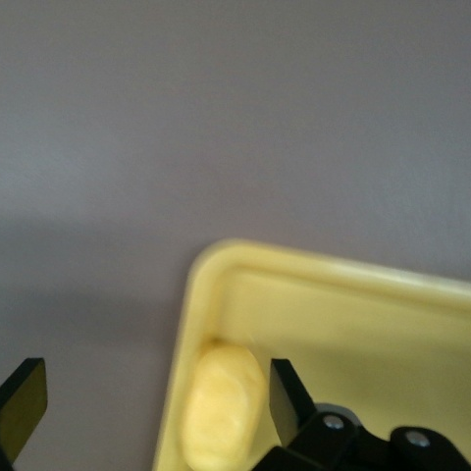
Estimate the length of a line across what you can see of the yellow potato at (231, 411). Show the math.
Real size ≈ 5.4 cm
Opposite edges: (187, 399), (257, 419)
Apparent size = √((257 − 187)² + (419 − 399)²) = 73 px
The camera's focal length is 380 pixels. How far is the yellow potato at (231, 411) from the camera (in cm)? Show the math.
Distance from the camera = focal length × real size / apparent size = 380 × 5.4 / 73 = 28.1 cm
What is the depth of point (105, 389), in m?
0.335
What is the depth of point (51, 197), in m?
0.337
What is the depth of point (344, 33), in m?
0.290
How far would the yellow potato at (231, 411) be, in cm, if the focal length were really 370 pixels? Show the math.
Distance from the camera = focal length × real size / apparent size = 370 × 5.4 / 73 = 27.4 cm
